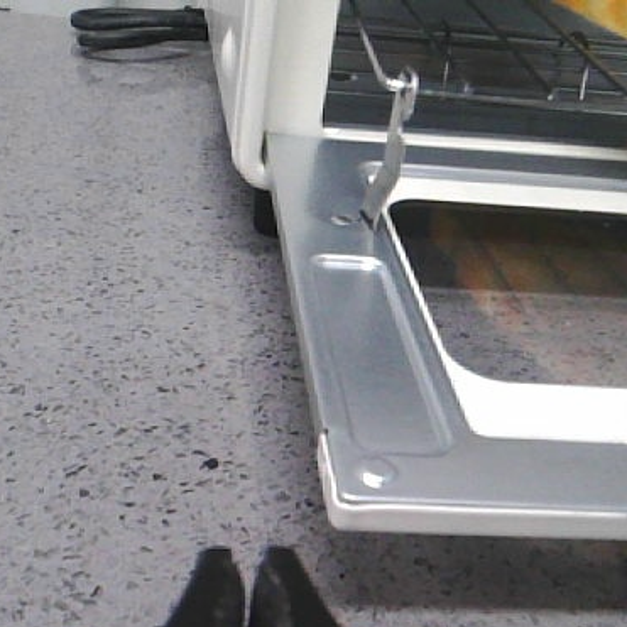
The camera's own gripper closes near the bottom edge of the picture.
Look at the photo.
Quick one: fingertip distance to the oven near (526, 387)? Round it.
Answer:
about 4 in
